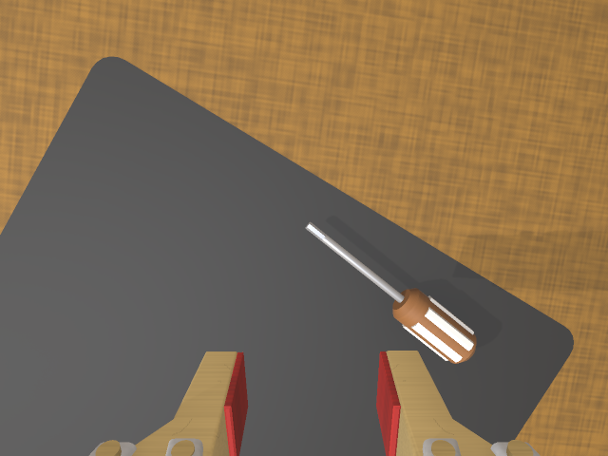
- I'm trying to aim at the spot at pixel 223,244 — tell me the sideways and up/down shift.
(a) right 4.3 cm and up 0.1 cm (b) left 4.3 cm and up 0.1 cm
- b
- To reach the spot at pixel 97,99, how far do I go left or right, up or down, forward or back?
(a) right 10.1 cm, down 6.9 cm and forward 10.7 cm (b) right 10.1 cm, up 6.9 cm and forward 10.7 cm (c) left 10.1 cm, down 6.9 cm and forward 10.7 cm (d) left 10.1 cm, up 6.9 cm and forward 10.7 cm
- d
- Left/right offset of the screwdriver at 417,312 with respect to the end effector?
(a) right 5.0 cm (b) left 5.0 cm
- a
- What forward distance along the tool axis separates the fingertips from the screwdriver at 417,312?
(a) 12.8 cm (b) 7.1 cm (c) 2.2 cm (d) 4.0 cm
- b
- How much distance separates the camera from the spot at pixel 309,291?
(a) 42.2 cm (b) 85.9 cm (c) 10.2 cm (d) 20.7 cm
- d
